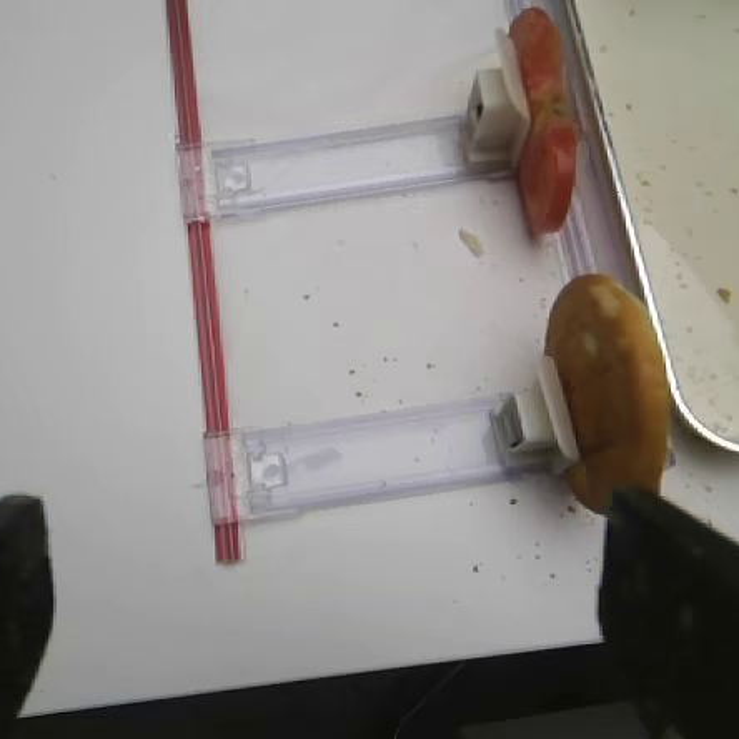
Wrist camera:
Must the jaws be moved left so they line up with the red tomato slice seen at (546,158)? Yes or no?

No.

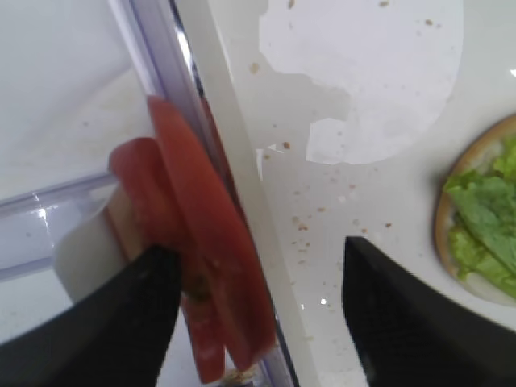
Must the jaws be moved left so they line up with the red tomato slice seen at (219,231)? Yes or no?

Yes.

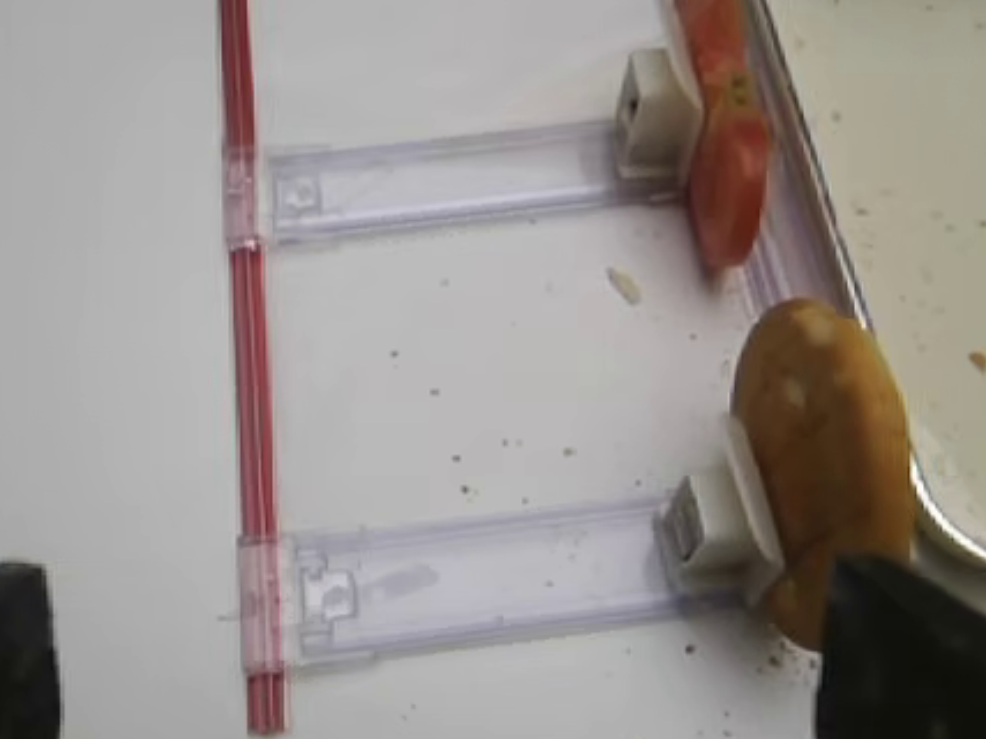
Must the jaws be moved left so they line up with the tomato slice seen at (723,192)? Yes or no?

No.

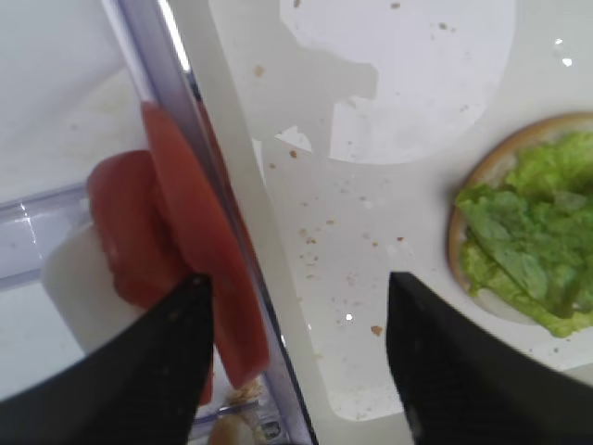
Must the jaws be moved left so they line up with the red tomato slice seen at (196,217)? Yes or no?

Yes.

